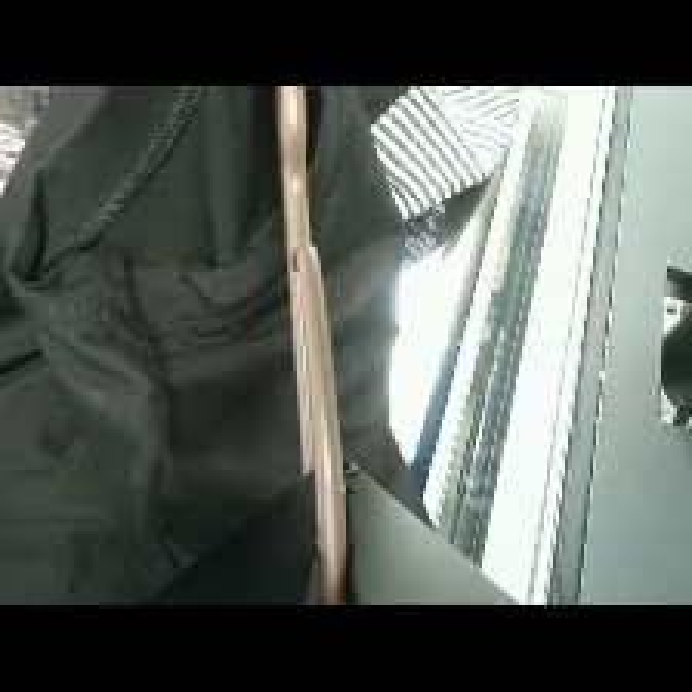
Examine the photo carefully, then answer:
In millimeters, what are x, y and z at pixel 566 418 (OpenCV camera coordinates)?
(155, 38, 471)

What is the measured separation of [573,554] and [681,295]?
241 millimetres

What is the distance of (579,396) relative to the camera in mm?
482

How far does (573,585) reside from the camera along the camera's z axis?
0.410 m

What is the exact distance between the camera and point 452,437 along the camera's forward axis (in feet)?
1.468

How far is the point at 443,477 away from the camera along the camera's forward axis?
432 millimetres

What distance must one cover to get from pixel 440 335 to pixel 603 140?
10.05 inches

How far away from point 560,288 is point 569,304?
0.014 metres

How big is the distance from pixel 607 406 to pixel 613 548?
9.8 cm

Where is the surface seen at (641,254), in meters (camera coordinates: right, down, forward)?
(0.240, -0.078, 0.558)

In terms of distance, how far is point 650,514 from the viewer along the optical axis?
1.448 ft

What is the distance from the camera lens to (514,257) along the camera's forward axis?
534 millimetres

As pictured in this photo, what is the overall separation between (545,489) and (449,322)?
0.124m

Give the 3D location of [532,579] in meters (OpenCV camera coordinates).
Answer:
(0.116, 0.122, 0.410)

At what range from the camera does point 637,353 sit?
1.671 feet

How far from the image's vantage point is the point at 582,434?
1.531 ft

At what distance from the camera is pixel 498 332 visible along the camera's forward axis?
0.497 meters
